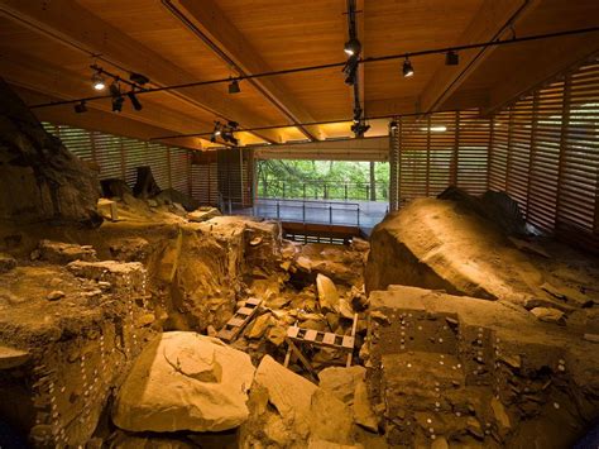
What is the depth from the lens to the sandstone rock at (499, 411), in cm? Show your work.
Edges: (493, 397), (506, 429)
Real size across the view: about 37.0 cm
Apparent size = sqrt((506 - 493)^2 + (429 - 397)^2) = 35 px
Focal length: about 350 px
Distance from the camera = focal length * real size / apparent size = 350 * 37.0 / 35 = 370.0 cm
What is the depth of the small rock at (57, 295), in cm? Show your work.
Edges: (46, 297), (65, 293)
Real size across the view: about 20.4 cm
Apparent size = sqrt((65 - 46)^2 + (297 - 293)^2) = 19 px
Distance from the camera = focal length * real size / apparent size = 350 * 20.4 / 19 = 375.8 cm
